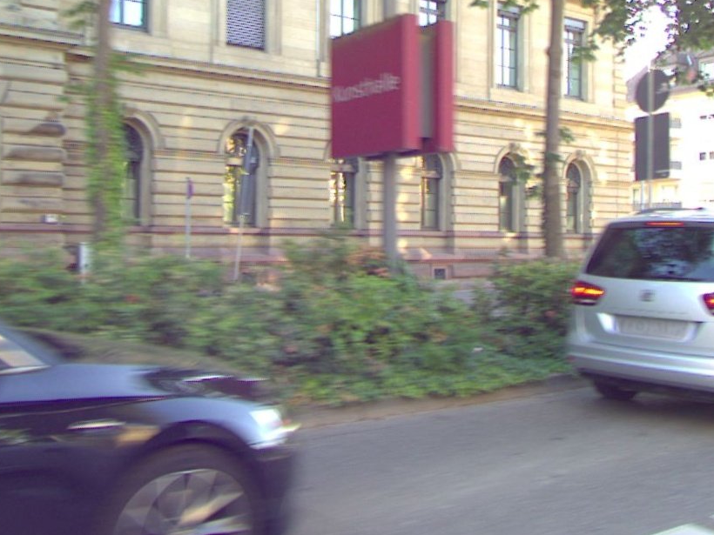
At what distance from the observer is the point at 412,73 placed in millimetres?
8442

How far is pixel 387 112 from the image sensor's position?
27.4 ft

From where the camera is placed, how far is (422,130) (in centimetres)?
867

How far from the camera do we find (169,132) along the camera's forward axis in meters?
20.7

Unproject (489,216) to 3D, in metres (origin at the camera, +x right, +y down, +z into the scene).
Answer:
(4.24, -1.64, 28.26)

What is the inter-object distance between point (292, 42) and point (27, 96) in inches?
320

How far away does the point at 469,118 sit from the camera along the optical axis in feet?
90.7

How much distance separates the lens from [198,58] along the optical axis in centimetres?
2086

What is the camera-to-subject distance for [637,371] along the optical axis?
7.04 m

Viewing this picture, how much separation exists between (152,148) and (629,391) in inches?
586

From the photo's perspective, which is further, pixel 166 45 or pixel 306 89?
pixel 306 89

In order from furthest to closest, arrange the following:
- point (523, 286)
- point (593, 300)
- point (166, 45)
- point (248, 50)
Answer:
point (248, 50) → point (166, 45) → point (523, 286) → point (593, 300)

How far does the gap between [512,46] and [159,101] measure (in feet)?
45.1

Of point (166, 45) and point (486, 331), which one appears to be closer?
point (486, 331)

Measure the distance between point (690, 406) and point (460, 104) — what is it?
20.6 metres

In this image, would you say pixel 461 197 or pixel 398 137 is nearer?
pixel 398 137

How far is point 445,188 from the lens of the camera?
27.2 meters

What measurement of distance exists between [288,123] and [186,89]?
3197mm

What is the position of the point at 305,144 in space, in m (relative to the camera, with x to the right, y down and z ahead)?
(-1.45, -3.27, 23.42)

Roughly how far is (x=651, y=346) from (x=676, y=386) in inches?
13.2

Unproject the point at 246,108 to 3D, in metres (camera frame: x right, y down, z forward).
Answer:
(-2.92, -4.04, 22.24)

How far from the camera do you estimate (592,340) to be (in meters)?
7.38

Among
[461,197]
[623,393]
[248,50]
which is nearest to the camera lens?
[623,393]
